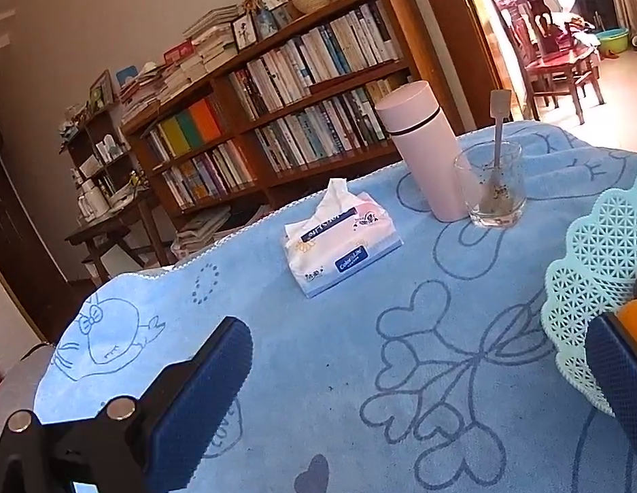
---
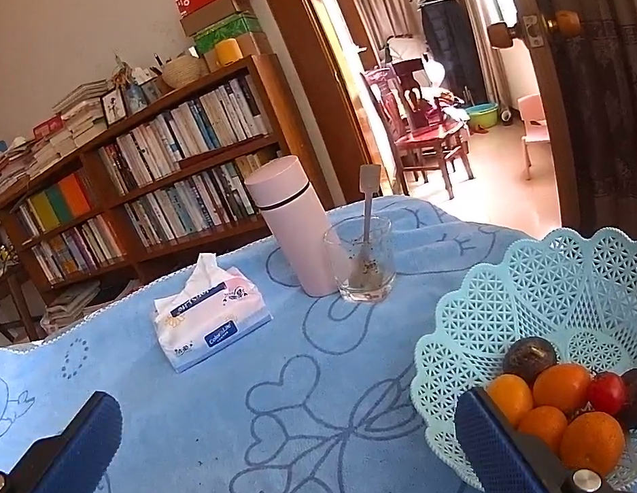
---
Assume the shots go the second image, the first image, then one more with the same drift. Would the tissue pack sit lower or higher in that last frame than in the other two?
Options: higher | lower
higher
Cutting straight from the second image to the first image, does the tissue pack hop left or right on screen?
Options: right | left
right
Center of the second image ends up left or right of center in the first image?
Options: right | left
right
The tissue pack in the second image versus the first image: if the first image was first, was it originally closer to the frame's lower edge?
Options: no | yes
no
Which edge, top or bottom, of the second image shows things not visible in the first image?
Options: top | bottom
top
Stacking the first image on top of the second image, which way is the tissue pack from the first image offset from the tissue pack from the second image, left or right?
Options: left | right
right
